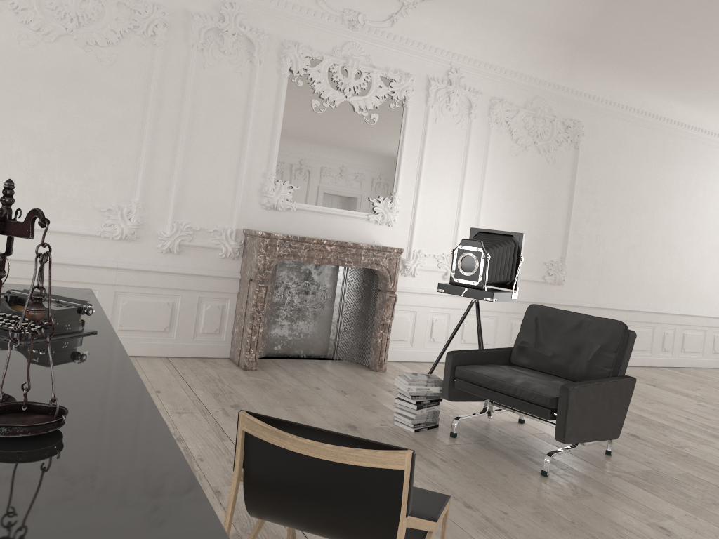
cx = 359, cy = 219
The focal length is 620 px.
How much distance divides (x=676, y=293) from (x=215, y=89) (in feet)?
23.1

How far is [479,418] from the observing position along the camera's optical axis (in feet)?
16.2

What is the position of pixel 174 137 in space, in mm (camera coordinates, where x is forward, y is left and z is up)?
(5581, 1664, 744)

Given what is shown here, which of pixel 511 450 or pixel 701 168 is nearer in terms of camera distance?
pixel 511 450

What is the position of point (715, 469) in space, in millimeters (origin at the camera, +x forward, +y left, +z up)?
(4432, -2540, -1781)

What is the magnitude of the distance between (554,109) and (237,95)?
401cm

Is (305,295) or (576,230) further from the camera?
(576,230)

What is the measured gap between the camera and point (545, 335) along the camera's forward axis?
4.73m

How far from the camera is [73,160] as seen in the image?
17.1 ft

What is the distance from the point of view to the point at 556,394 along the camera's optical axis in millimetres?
3869

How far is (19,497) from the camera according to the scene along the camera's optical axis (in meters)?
0.94

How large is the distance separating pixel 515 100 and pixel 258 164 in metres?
3.28

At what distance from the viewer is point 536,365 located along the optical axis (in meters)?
4.67

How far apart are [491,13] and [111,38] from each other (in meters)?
3.78

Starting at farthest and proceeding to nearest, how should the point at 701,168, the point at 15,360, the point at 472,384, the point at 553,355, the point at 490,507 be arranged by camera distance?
the point at 701,168, the point at 553,355, the point at 472,384, the point at 490,507, the point at 15,360

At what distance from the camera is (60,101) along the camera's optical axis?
5146 mm

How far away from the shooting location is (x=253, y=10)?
585cm

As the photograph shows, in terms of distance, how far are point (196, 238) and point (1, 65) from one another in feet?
6.88

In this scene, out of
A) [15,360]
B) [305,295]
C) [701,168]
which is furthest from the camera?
[701,168]

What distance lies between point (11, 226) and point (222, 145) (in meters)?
4.58

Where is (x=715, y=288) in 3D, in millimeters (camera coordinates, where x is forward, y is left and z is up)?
(9312, -5336, -1024)

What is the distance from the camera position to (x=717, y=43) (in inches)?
258

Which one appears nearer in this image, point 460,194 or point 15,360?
point 15,360
